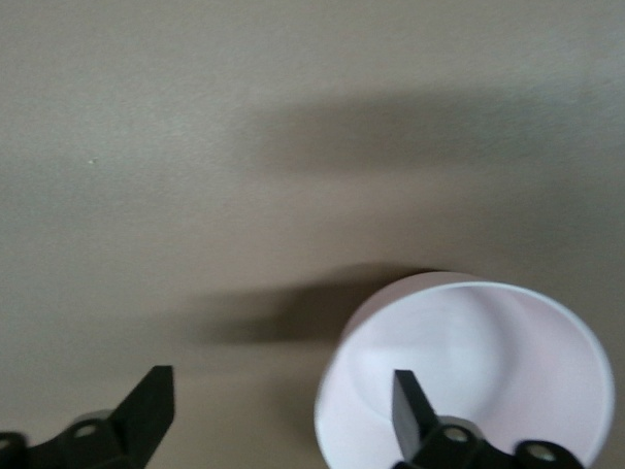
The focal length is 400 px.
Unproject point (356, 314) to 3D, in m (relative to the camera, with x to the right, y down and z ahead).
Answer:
(0.021, 0.039, 0.193)

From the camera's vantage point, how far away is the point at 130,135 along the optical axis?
0.590 ft

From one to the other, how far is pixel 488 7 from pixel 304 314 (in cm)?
15.7

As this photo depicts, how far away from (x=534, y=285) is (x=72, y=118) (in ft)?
0.75

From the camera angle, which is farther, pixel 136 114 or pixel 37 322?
pixel 37 322

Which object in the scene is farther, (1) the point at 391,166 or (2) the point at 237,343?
(2) the point at 237,343

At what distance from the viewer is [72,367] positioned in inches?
8.12

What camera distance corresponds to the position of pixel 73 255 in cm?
19.3

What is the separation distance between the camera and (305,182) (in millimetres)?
184

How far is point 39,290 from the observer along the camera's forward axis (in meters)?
0.20

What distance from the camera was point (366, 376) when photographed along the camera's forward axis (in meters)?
0.20

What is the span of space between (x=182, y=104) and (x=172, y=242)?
0.209ft

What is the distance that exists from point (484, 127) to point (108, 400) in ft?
0.76

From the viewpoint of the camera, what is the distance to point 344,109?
0.18 m

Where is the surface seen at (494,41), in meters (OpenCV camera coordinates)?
(0.077, -0.081, 0.169)

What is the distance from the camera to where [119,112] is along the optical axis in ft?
0.58
